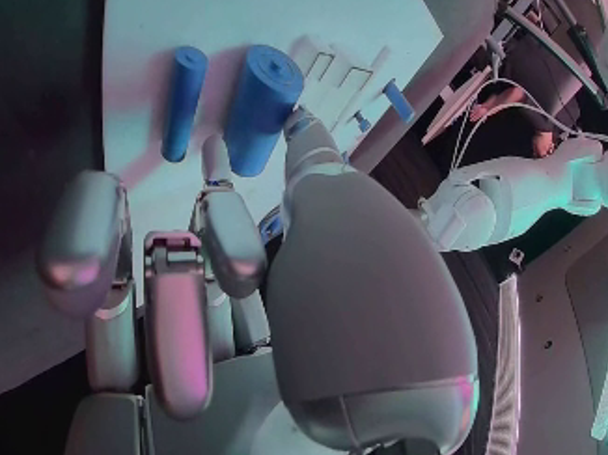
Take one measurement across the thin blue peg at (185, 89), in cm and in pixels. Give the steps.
Real span ≈ 4.7 cm
Endpoints: (175, 160), (192, 47)
Span in pixels = sqrt((192 - 175)^2 + (160 - 47)^2) = 114 px
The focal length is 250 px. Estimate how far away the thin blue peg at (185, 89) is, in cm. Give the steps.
Depth = focal length * real span / span in pixels = 250 * 4.7 / 114 = 10.3 cm
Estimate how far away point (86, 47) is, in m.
0.07
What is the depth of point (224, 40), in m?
0.11
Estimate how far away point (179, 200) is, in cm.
18.2
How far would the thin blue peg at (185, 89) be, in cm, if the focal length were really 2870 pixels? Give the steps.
Depth = focal length * real span / span in pixels = 2870 * 4.7 / 114 = 118.3 cm
